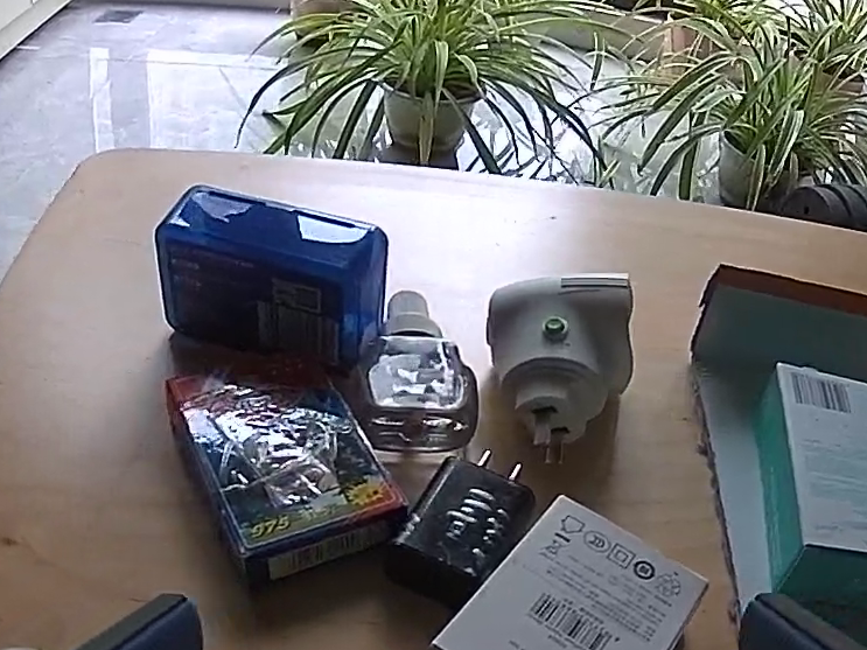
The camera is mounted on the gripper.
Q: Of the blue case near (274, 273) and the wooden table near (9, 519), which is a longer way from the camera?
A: The blue case.
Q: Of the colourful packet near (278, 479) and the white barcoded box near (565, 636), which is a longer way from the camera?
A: The colourful packet.
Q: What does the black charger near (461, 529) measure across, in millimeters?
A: 33 millimeters.
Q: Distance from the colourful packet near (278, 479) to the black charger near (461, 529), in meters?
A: 0.061 meters.
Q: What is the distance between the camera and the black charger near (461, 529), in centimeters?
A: 27.0 centimeters.
